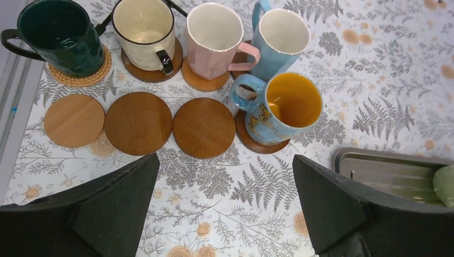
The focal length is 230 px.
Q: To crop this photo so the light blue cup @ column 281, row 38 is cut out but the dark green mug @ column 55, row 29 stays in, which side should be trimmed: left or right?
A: right
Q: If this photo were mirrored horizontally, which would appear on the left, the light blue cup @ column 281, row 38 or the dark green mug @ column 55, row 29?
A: the light blue cup
